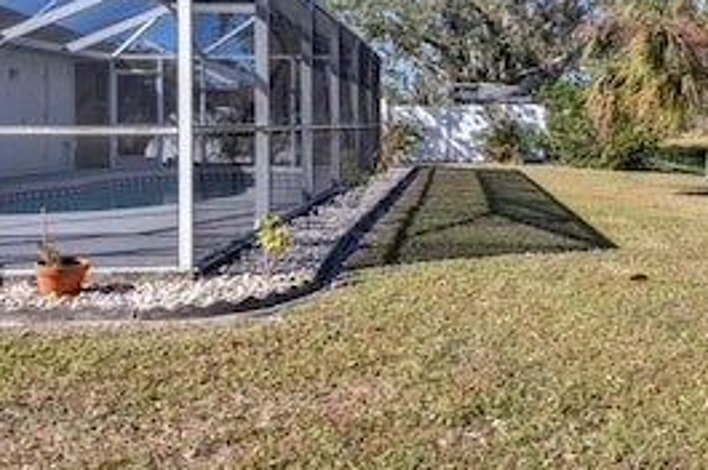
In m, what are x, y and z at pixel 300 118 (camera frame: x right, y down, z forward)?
(-0.59, -1.41, 10.45)

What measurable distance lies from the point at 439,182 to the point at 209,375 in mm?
11409

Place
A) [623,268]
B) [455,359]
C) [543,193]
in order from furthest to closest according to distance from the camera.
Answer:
[543,193] > [623,268] > [455,359]

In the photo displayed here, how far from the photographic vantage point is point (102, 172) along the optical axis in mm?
16054

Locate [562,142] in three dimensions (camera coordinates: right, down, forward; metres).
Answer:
(5.25, -2.32, 20.84)

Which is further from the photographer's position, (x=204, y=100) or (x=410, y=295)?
(x=204, y=100)

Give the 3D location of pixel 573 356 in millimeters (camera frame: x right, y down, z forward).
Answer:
(1144, 637, 4370)

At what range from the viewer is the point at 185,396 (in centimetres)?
404

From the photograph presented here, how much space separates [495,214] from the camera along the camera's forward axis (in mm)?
10021

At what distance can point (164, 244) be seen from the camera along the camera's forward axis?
24.7 ft

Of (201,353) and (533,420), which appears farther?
(201,353)

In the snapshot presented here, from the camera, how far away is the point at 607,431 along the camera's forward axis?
3.40 m

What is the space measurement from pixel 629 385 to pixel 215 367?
78.2 inches

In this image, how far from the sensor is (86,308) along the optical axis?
5394mm

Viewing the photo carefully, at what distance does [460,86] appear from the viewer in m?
24.8

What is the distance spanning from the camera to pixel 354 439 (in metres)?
3.49

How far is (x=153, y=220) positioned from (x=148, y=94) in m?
6.53

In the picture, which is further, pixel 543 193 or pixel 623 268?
pixel 543 193

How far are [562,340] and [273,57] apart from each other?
5.86m

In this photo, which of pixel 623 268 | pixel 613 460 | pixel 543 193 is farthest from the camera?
pixel 543 193

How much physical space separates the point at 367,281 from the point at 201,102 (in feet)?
15.8

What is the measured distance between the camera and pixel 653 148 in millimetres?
19569

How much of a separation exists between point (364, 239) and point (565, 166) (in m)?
13.0
